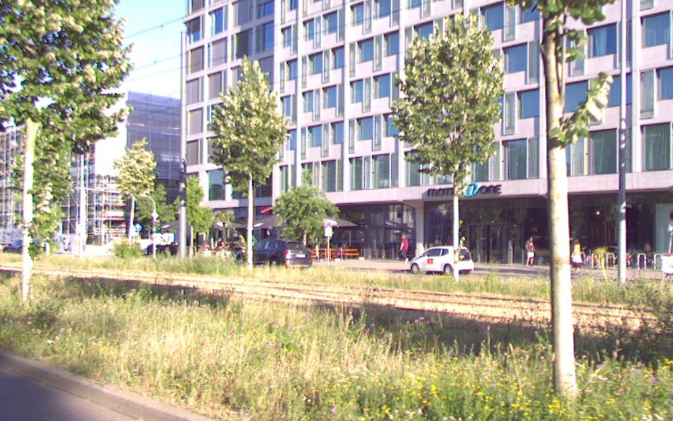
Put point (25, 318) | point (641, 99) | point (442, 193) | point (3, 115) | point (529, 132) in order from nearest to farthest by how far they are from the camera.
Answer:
1. point (25, 318)
2. point (3, 115)
3. point (641, 99)
4. point (529, 132)
5. point (442, 193)

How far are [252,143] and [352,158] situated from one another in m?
27.8

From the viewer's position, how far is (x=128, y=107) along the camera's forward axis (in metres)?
13.2

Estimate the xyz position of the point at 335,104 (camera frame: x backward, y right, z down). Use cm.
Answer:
(-5526, 1, -780)

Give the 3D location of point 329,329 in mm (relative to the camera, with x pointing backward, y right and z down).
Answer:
(-9144, -73, 1445)

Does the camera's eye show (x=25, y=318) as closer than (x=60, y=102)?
Yes

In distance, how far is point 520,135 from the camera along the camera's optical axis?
42.4 meters

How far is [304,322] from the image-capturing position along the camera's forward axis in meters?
9.26

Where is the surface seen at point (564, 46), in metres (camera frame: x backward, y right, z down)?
(-4.78, 1.54, -1.07)

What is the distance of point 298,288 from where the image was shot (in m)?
19.2

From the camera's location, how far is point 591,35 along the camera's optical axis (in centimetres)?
479

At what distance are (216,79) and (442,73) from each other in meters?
55.2

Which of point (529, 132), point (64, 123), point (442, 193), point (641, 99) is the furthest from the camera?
point (442, 193)

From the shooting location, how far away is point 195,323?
9153 millimetres

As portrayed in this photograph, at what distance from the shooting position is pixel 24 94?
40.3ft

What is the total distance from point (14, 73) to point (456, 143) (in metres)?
12.0

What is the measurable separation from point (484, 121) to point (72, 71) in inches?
416

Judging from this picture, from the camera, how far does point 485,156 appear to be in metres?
19.7

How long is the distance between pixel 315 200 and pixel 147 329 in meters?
38.0

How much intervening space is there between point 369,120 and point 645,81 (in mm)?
21399

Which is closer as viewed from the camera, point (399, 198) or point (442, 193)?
point (442, 193)

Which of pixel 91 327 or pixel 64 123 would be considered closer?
pixel 91 327

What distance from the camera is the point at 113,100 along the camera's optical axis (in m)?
13.0
